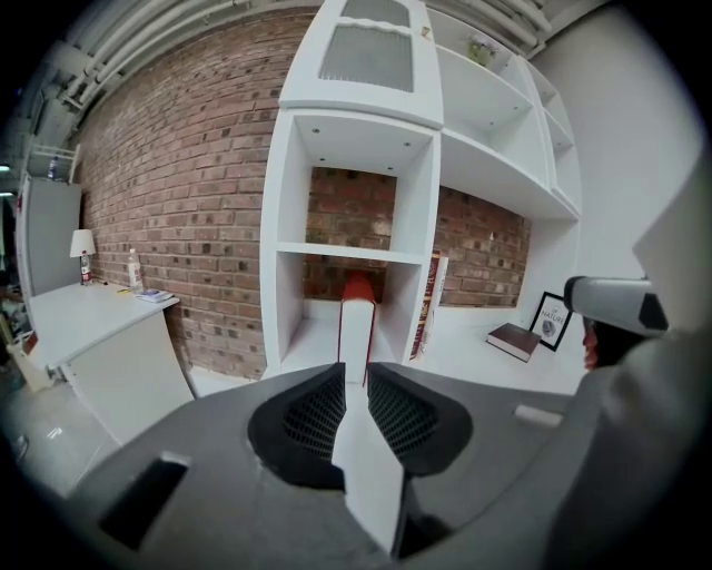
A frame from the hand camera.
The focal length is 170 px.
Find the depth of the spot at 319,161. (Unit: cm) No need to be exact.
40cm
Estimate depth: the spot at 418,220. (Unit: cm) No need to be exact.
31cm
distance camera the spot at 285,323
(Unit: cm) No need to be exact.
34cm
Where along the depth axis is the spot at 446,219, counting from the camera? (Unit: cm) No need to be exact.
58cm
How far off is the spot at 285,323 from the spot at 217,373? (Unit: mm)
740mm
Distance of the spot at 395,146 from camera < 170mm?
no
